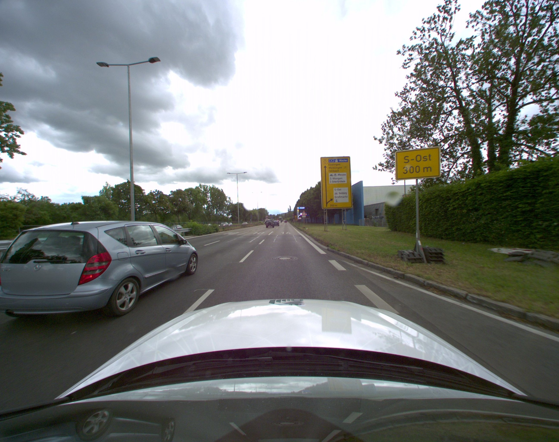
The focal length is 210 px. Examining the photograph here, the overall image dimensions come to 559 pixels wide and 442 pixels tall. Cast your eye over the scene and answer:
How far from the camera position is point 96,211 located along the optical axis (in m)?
28.7

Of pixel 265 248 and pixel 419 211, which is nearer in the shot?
pixel 265 248

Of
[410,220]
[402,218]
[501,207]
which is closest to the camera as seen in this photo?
[501,207]

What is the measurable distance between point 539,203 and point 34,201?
53.3 metres

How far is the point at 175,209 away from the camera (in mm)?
58215

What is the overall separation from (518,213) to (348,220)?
43.7 m

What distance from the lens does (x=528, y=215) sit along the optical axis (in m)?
7.17

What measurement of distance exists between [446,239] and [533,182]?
470 cm

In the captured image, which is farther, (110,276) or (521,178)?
(521,178)

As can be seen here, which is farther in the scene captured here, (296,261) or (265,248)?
(265,248)

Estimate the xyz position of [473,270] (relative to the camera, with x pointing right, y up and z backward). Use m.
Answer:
(4.53, -1.20, -4.99)

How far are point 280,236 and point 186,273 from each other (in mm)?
14060

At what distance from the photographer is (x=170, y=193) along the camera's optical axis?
61401 mm

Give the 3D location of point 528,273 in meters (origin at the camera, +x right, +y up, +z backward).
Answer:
(5.42, -1.17, -4.62)

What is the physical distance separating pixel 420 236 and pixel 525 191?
6133mm

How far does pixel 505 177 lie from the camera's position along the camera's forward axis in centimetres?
763

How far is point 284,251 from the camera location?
10101mm

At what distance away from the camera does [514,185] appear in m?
7.50

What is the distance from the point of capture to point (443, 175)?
16722 millimetres

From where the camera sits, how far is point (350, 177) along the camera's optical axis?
22.5 m

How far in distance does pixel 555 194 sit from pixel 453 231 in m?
4.33

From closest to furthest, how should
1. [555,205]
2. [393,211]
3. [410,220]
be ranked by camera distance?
1. [555,205]
2. [410,220]
3. [393,211]

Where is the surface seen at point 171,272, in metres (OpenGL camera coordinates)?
(-2.65, -1.23, -4.97)
